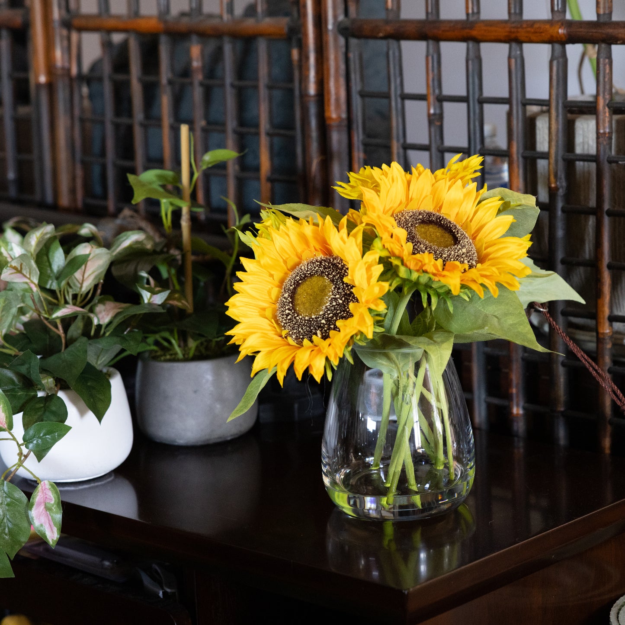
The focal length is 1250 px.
The length of the potted plant located at column 188, row 317 is about 0.3 m.
The bamboo stake has a depth from the camera of 1.4 m.
The true width of the sunflower arrangement is 0.3 m.
Of the potted plant located at column 188, row 317 and the clear glass vase, the one nearer the lens is the clear glass vase.
From the camera's viewpoint, the farther of the sunflower arrangement and the gray concrete pot located at column 192, row 399 is the gray concrete pot.
Going straight from the gray concrete pot located at column 192, row 399 to the sunflower arrangement located at column 392, row 287 covers 0.4 m.
